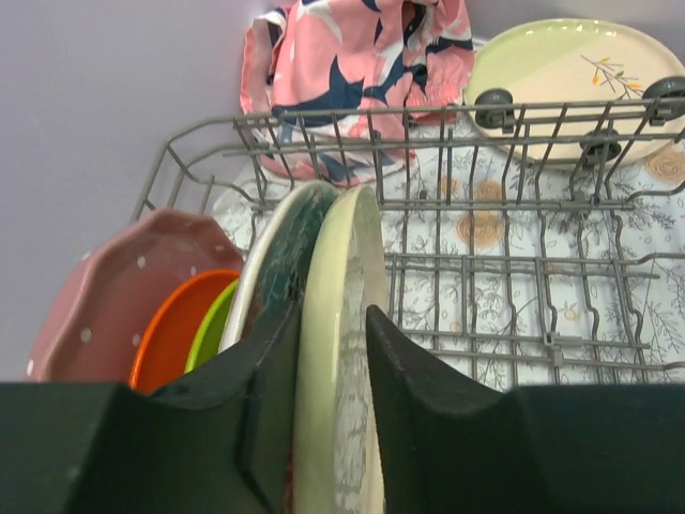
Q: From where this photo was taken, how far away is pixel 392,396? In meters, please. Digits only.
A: 0.070
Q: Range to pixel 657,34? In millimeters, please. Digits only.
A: 434
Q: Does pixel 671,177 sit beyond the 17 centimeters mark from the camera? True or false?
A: true
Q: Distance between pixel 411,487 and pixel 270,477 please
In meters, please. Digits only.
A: 0.032
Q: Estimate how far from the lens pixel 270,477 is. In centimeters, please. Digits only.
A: 8.5
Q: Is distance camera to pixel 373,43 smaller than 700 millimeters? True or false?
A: true
